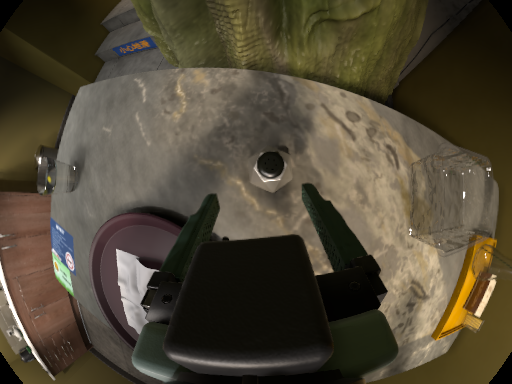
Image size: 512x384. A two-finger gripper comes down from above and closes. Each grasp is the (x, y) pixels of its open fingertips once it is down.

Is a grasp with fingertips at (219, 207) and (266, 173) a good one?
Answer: No

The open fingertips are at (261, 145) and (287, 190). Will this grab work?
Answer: Yes

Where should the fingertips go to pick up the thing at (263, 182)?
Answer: [[255, 140], [286, 200]]

